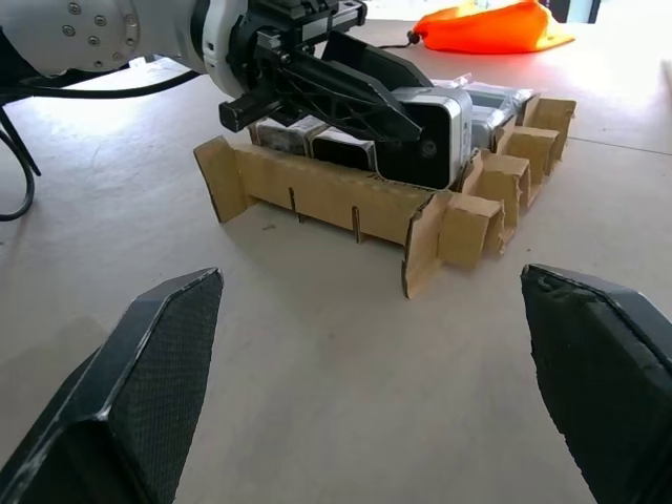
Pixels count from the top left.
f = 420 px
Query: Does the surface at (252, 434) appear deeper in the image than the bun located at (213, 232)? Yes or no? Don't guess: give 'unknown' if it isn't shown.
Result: unknown
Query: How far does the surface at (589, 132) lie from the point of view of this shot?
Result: roughly 31 cm
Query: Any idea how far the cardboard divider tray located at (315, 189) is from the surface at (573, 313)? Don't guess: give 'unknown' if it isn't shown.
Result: roughly 18 cm
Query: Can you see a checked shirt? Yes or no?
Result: no
